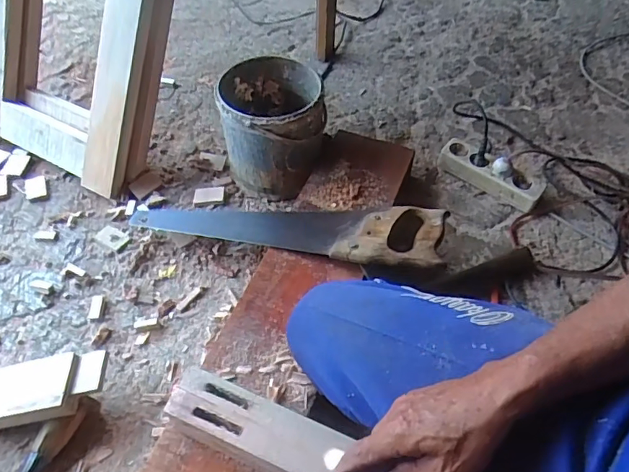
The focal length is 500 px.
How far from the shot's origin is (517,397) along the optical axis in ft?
1.220

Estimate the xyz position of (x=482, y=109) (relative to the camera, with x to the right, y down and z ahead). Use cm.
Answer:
(36.9, -27.8, 107.7)

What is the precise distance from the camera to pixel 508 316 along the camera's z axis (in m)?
0.499

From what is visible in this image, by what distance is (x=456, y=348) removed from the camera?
47.4 cm

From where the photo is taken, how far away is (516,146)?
1024 mm

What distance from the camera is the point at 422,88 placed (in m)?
1.129

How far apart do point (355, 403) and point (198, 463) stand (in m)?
0.205

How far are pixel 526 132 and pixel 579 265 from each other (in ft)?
1.120

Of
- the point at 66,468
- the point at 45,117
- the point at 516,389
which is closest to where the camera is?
the point at 516,389

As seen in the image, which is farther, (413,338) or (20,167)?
(20,167)

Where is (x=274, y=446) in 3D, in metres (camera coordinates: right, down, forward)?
(-0.042, 0.221, 0.522)

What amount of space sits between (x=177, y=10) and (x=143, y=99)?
0.501 meters

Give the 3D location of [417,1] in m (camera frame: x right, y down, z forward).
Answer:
(0.289, -0.658, 1.379)

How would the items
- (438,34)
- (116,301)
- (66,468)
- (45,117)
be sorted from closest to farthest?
1. (66,468)
2. (116,301)
3. (45,117)
4. (438,34)

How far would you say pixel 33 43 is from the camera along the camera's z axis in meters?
0.929

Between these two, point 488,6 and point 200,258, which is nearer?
point 200,258

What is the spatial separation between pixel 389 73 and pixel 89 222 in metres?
0.729

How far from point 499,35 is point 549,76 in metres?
0.186

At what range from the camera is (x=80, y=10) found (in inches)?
50.55

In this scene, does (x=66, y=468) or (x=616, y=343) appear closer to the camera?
(x=616, y=343)

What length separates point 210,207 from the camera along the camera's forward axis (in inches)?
35.06

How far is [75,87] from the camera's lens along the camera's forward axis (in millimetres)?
1122

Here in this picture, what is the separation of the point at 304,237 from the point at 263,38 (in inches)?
27.44
